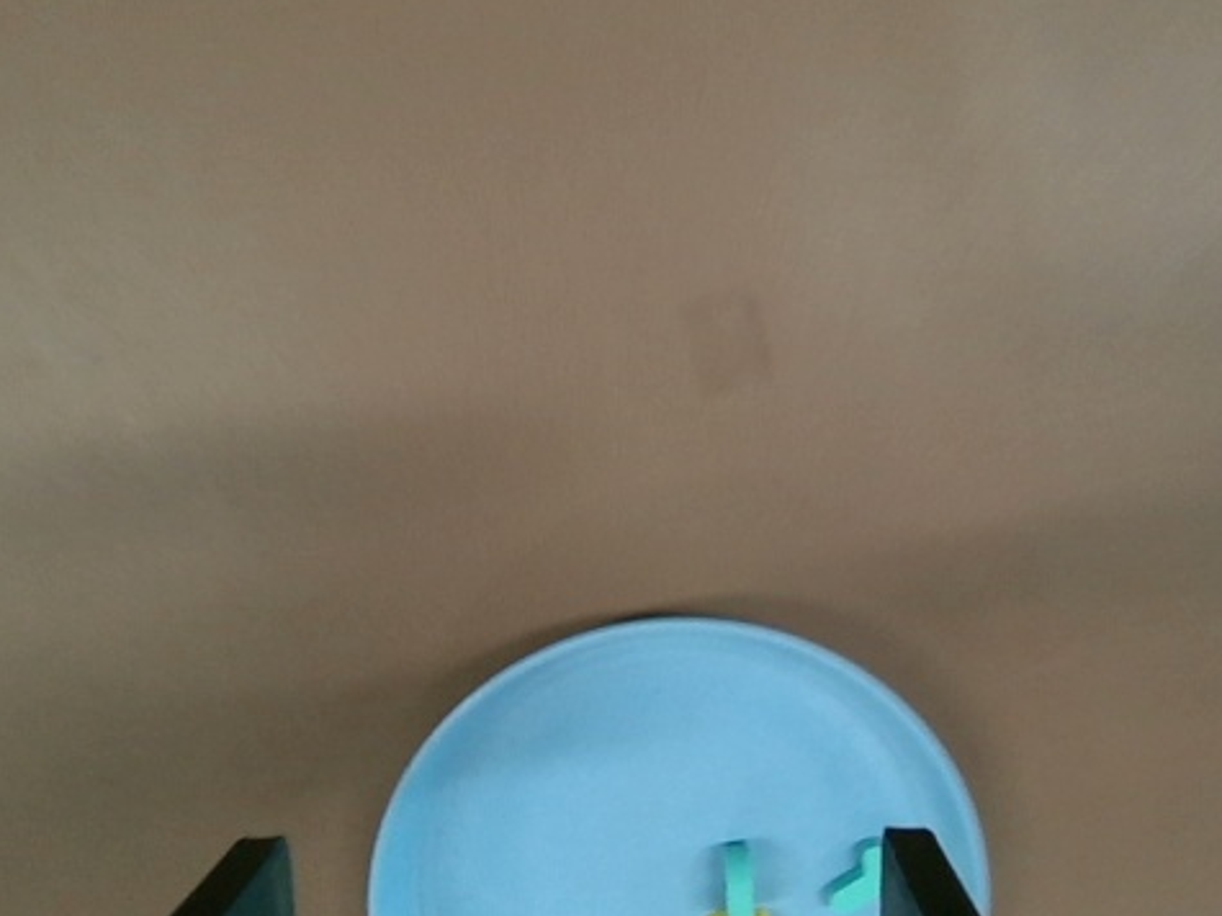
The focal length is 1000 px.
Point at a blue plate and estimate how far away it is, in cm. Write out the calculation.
Pixel: (564, 814)
Opposite edges: (376, 851), (984, 851)
Size in the image = 984 - 376 = 608 px
Real size ≈ 19.1 cm
Distance = focal length × real size / size in the image = 1000 × 19.1 / 608 = 31.4 cm
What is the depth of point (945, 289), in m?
0.306
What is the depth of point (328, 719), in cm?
32.5
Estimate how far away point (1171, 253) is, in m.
0.306
